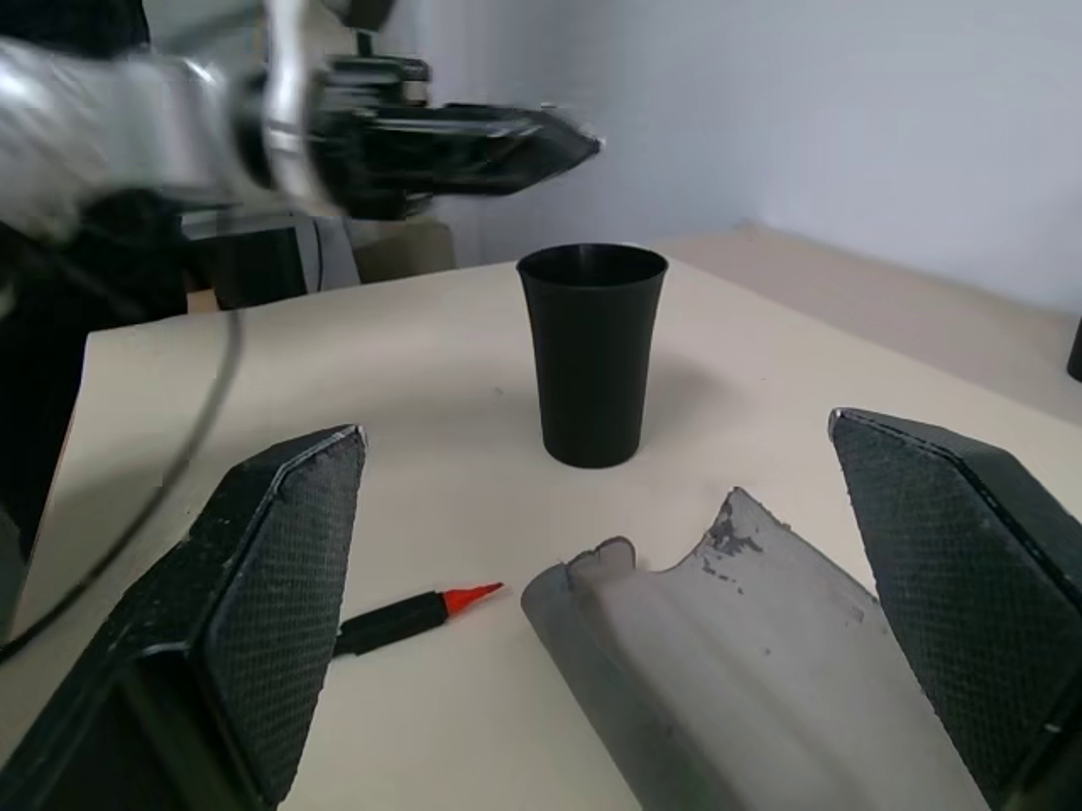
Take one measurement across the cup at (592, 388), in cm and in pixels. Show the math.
Physical size ≈ 12.8 cm
Opposite edges: (592, 245), (592, 467)
Apparent size = 467 - 245 = 222 px
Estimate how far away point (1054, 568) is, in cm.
6.0
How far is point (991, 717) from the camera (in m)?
0.067
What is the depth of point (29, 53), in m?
0.250
